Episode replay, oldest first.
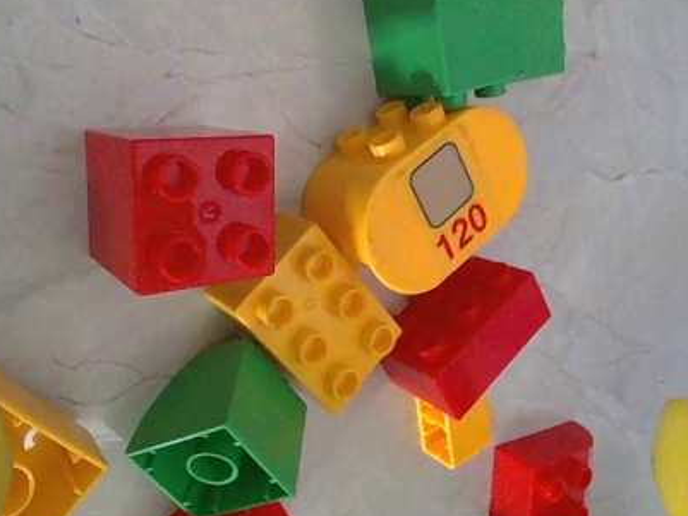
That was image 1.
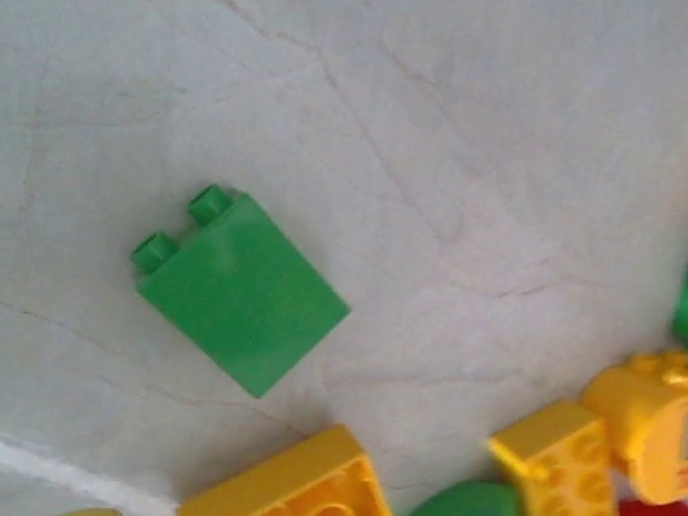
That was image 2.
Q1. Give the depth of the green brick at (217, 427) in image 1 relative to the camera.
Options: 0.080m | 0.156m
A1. 0.156m

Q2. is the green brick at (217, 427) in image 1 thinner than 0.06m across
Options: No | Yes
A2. Yes

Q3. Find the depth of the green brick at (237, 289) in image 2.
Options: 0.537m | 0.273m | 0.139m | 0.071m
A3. 0.139m

